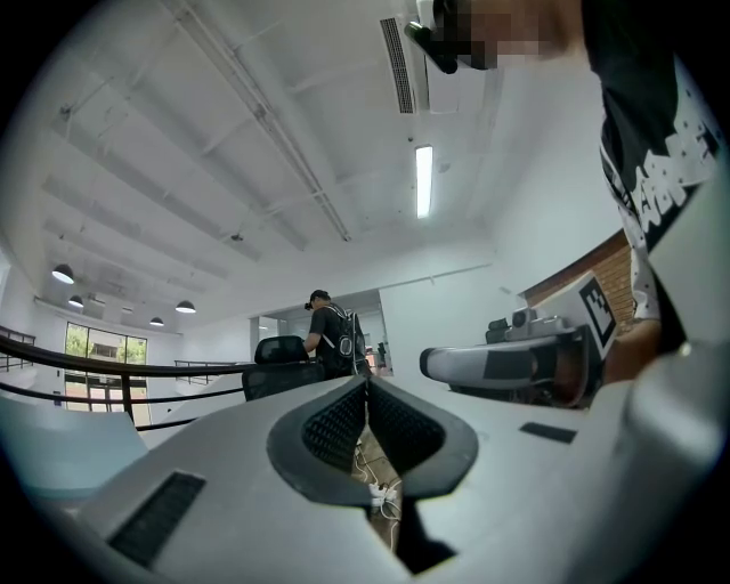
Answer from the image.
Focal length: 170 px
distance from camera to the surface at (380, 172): 2294 mm.
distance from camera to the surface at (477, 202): 2784 mm.
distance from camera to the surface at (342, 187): 2578 mm.
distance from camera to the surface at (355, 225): 3400 mm.
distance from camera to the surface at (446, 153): 1991 mm.
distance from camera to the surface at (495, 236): 2827 mm.
